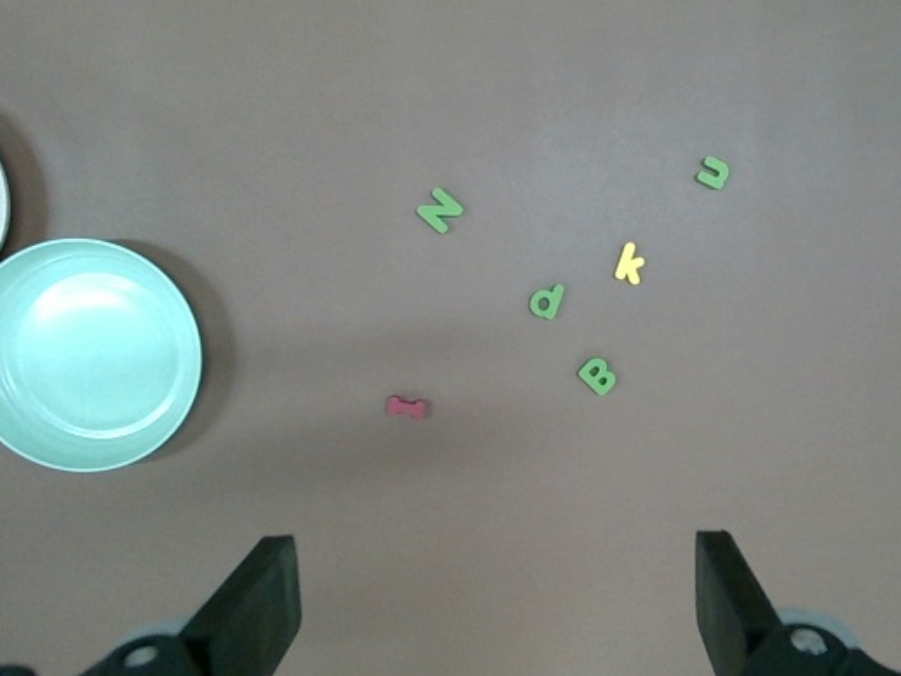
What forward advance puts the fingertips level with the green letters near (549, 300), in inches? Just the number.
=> 17.2
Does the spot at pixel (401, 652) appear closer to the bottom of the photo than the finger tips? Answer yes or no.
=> Yes
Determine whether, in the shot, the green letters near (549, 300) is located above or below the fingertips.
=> Above
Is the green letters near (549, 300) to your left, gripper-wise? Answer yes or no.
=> No
